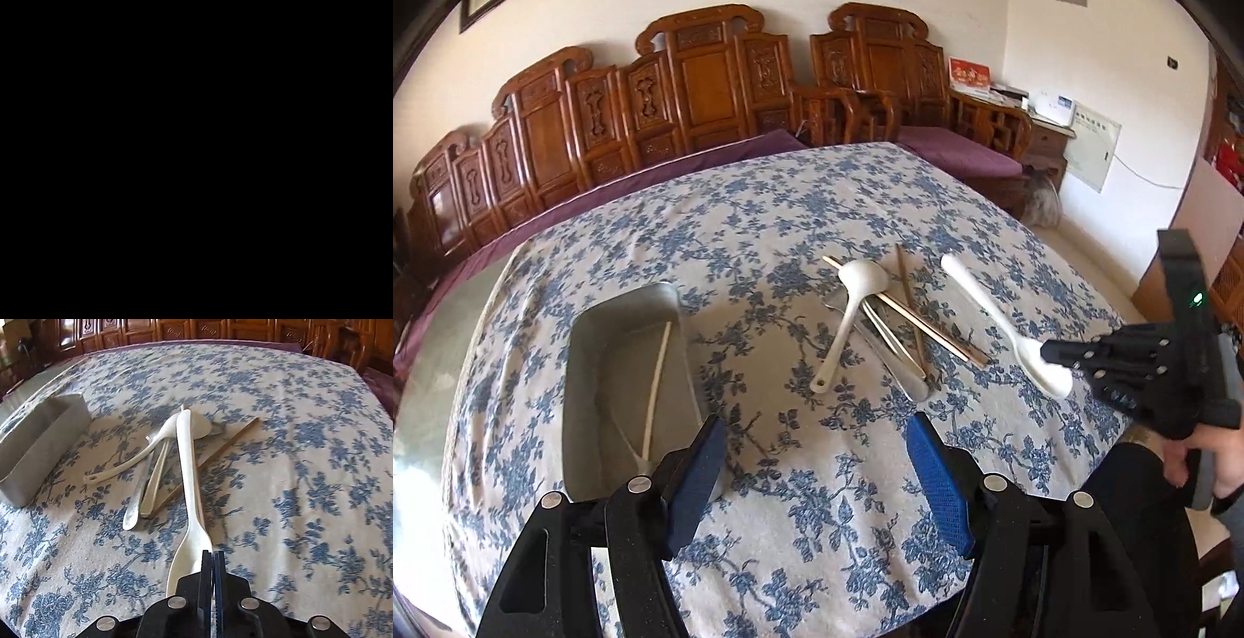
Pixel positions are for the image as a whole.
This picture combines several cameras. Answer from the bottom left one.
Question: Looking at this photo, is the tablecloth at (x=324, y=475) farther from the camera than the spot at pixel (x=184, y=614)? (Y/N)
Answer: Y

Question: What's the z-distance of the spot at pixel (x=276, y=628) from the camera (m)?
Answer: 0.059 m

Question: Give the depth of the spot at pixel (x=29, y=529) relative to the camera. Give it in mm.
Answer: 220 mm

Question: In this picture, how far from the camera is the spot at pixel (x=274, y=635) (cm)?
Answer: 5.5 cm

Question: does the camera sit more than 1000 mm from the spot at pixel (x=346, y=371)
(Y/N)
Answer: N

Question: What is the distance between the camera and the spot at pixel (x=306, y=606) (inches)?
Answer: 5.6 in

